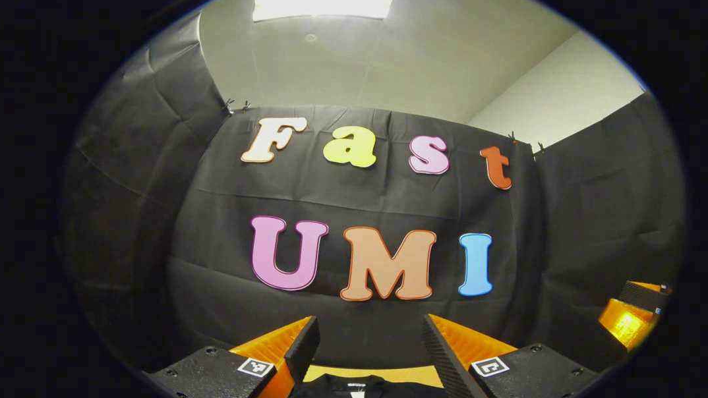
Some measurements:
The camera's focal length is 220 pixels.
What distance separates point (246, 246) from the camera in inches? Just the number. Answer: 27.5
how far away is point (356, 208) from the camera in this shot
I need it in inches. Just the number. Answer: 29.5
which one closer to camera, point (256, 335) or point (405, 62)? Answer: point (256, 335)
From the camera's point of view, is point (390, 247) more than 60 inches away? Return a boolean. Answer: false
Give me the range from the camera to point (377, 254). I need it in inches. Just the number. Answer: 26.3
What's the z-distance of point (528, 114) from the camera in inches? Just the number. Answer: 34.4
